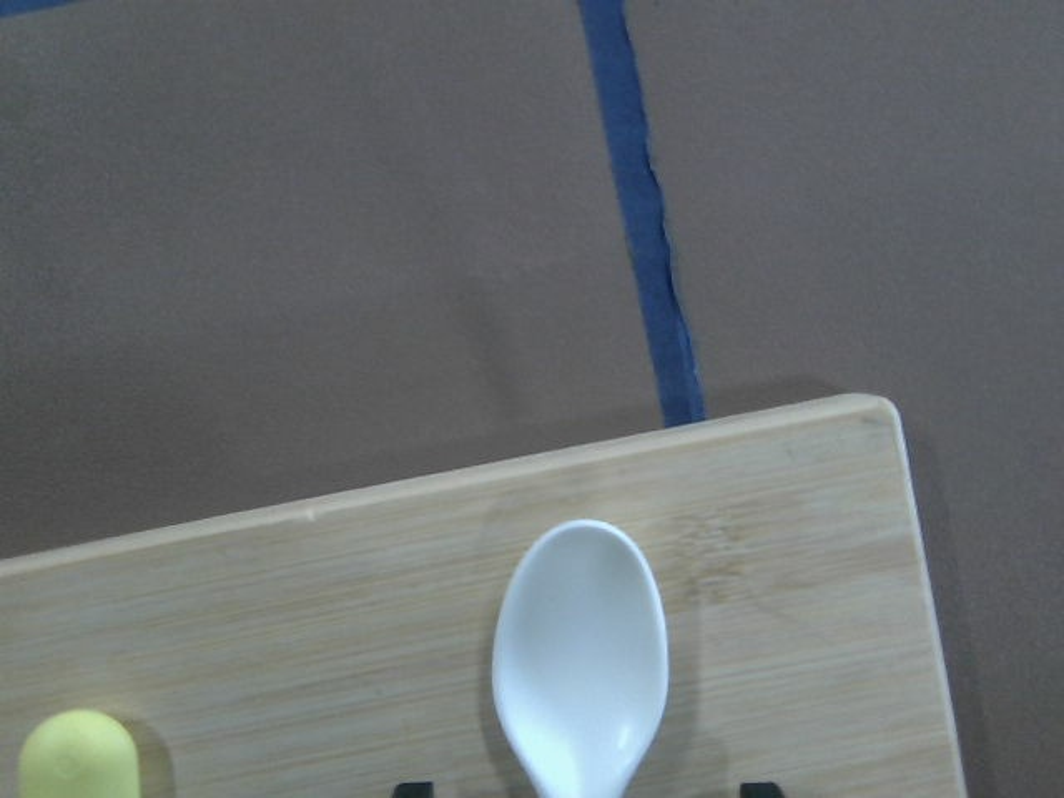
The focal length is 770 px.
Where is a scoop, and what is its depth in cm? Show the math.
Location: (582, 640)
Opposite edges: (492, 659), (667, 659)
Size in the image = 667 - 492 = 175 px
Physical size ~ 3.3 cm
Depth = focal length * physical size / size in the image = 770 * 3.3 / 175 = 14.5 cm
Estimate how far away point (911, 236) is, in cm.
17.0
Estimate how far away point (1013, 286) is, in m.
0.170
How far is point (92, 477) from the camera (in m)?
0.169
